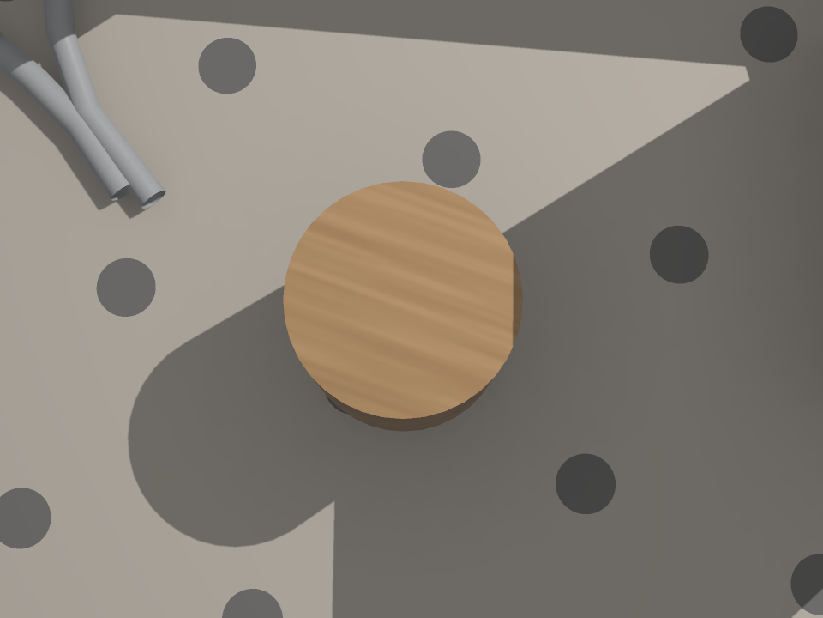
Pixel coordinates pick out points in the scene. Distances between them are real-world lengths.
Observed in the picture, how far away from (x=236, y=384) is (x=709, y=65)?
0.433 ft

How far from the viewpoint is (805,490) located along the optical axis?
1.066 ft

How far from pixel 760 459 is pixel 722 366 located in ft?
0.074

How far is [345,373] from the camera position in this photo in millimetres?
275

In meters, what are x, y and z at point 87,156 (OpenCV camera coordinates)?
(-0.073, -0.034, 0.328)

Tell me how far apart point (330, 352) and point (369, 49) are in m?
0.093

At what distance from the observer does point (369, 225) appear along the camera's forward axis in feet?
0.913

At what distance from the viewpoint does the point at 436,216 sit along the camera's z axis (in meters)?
0.279

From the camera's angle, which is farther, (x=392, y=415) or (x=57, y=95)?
(x=57, y=95)

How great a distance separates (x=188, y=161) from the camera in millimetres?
334

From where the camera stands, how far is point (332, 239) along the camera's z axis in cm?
27.8

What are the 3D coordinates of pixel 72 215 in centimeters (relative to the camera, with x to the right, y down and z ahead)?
(-7.8, -2.2, 33.3)

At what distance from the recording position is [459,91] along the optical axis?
337 millimetres

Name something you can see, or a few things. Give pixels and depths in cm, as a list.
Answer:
- cylinder (403,304): 27.6 cm

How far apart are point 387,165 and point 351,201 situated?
0.187ft

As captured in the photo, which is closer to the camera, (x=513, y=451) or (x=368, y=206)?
(x=368, y=206)

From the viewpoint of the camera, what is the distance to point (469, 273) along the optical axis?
277mm

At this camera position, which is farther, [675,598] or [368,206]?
[675,598]
